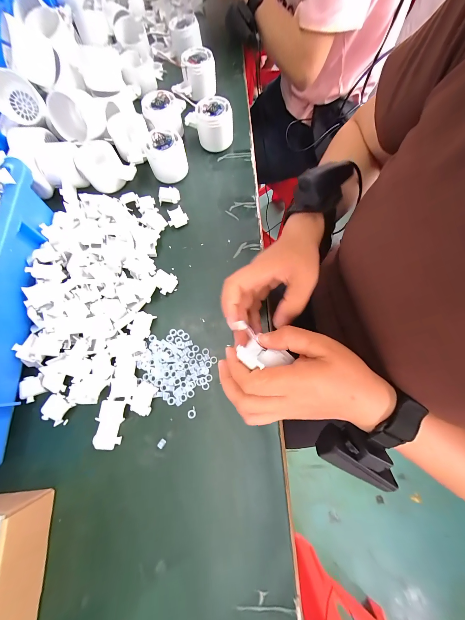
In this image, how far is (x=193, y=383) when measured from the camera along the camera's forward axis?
10.25 inches

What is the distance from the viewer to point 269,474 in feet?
0.759

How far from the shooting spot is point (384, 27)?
0.454 m

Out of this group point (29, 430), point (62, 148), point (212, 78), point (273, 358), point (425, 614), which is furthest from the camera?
point (425, 614)

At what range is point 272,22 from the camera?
1.655 feet

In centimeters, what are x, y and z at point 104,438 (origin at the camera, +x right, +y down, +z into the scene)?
(-14.3, 14.3, 24.3)

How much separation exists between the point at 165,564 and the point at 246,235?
1.265 ft

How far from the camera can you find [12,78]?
1.004ft

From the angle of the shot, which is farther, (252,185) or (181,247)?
(252,185)

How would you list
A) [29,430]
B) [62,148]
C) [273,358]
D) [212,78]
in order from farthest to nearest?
1. [212,78]
2. [62,148]
3. [29,430]
4. [273,358]

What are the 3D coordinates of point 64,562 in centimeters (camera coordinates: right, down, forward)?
(-16.7, 25.1, 21.7)

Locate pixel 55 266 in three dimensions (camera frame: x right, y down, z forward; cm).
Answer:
(-23.5, -5.7, 29.0)

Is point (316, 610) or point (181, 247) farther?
point (316, 610)

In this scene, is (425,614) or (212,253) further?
(425,614)

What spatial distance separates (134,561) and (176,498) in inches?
2.48

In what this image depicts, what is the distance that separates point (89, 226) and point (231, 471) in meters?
0.368

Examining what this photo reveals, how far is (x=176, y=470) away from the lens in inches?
9.46

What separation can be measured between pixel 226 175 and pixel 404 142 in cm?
24.6

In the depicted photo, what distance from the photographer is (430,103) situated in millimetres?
165

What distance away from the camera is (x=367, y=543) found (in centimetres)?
81.7

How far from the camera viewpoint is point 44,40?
1.040 ft

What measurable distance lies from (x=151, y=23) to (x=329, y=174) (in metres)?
0.636

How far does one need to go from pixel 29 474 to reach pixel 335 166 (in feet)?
1.546
